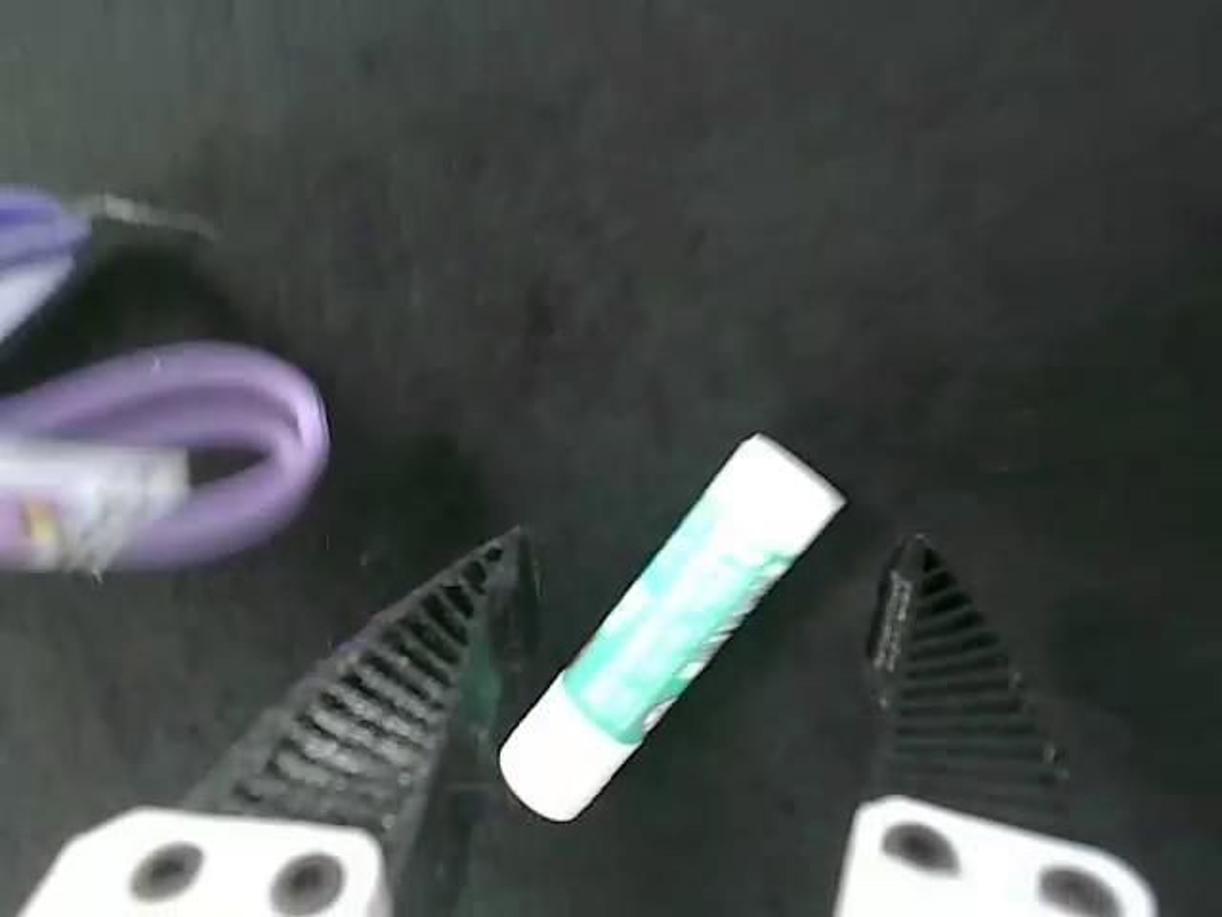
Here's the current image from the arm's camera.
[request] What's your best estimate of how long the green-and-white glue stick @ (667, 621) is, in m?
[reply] around 0.082m
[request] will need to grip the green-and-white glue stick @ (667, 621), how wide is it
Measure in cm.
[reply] around 1.9cm
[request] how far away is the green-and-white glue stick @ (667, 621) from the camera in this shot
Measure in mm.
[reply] around 158mm
